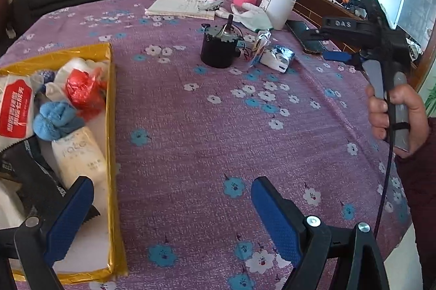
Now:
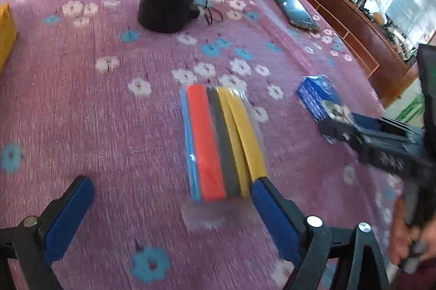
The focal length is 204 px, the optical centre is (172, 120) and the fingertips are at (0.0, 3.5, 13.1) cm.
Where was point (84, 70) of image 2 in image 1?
[178, 90]
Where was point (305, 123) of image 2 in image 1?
[314, 116]
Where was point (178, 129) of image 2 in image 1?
[239, 120]
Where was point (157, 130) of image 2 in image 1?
[228, 121]
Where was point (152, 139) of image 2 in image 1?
[226, 125]
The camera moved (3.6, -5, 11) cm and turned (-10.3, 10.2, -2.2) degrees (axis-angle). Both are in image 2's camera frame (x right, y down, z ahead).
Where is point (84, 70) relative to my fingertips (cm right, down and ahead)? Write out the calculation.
In image 1: (178, 90)
Lens distortion: too large to triangulate
Estimated depth: about 15.9 cm
Right of the camera: about -7.5 cm
Down from the camera: about -4.3 cm
Offset = (right, down, depth) - fingertips = (-7.5, -4.3, 15.9) - (0.0, 3.5, 13.1) = (-7.5, -7.8, 2.8) cm
Between the fingers? no
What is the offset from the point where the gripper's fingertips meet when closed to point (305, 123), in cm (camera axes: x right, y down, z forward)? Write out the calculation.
In image 1: (314, 116)
Lens distortion: significant, but it mostly cancels in the depth
With the camera's turn undone = (314, 116) rotated by (10.3, -10.2, 2.2) degrees = (268, 85)
Shift in y = 85 - 123 = -38 px
Pixels from centre = 85 - 120 = -35 px
Depth = (focal length * move down - pixels from centre * move ahead) / shift = (204 * (-5) - (-35) * 11) / (-38) = (-1020 - (-385)) / (-38) = -635 / (-38) = 16.7 cm
Right of the camera: about 12.8 cm
Down from the camera: about 0.3 cm
Offset = (right, down, depth) - fingertips = (12.8, 0.3, 16.7) - (0.0, 3.5, 13.1) = (12.8, -3.2, 3.6) cm
Between the fingers? no
